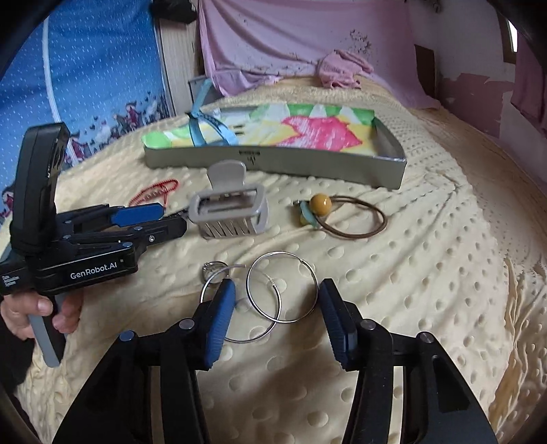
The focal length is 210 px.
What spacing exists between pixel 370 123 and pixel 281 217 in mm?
310

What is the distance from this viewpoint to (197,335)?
72 millimetres

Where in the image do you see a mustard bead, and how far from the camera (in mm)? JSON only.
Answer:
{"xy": [321, 205], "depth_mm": 158}

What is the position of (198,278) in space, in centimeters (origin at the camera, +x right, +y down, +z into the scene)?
(-5.5, 3.4, 14.1)

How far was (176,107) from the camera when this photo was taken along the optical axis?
117.8 cm

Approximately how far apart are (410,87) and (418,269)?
5.480ft

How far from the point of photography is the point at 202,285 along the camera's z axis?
13.6cm

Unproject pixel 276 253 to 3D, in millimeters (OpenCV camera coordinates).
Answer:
(1, 16, 144)

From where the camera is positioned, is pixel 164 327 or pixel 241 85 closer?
pixel 164 327

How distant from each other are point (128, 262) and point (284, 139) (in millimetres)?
281

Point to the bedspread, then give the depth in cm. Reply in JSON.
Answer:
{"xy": [427, 273], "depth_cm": 12.1}

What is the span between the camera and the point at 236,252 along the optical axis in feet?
0.511

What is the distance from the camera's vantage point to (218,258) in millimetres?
153

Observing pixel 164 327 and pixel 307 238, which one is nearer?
pixel 164 327

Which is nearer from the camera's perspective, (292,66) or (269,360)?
(269,360)

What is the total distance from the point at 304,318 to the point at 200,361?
63 mm

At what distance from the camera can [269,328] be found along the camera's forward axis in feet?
0.346

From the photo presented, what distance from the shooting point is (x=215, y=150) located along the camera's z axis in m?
0.217

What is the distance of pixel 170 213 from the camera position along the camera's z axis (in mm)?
196
